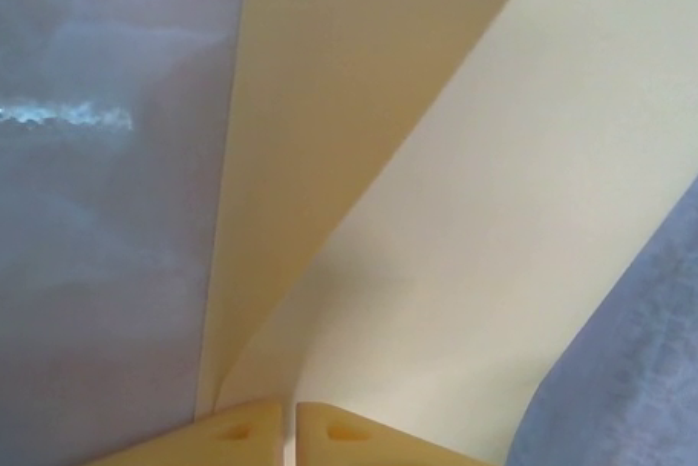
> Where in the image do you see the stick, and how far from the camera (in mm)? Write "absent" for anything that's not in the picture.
absent
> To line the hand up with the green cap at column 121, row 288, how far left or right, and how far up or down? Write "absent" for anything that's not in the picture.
absent
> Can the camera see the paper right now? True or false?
true
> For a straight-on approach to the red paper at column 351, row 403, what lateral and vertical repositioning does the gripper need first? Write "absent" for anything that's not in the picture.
absent
